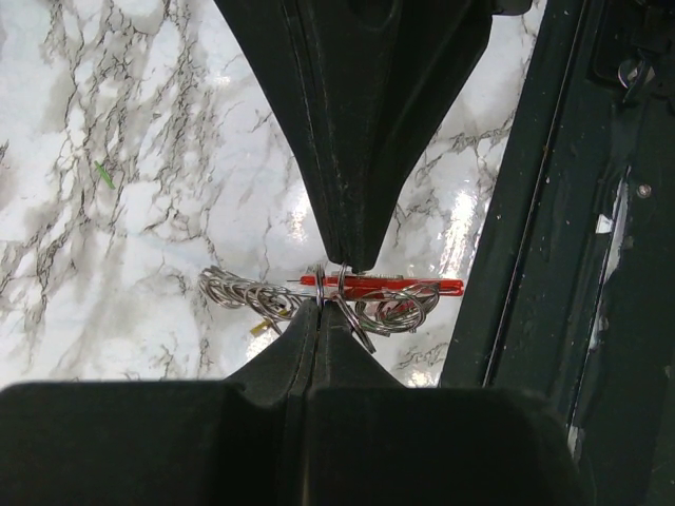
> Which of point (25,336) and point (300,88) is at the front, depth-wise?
point (300,88)
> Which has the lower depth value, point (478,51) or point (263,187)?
point (478,51)
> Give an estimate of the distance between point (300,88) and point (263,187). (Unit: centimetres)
24.1
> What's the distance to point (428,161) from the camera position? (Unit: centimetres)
32.9
